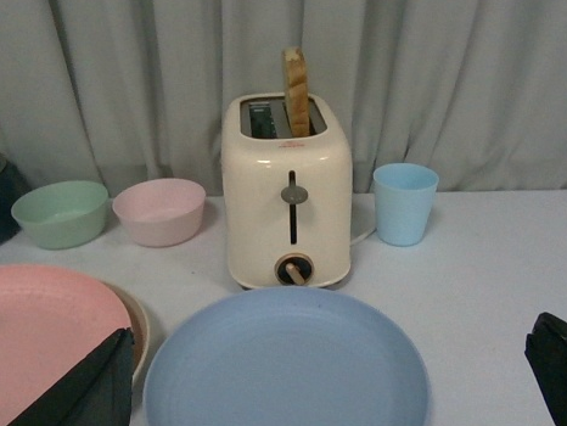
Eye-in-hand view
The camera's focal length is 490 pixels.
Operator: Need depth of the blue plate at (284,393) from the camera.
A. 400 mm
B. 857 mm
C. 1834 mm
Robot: A
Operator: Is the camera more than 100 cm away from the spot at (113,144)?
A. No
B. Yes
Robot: A
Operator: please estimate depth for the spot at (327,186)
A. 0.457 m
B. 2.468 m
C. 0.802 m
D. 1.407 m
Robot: A
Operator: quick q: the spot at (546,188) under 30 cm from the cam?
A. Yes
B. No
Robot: B
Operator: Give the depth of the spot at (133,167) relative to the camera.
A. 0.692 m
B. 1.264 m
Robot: A
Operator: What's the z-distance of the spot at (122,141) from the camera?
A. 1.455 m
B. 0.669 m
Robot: B
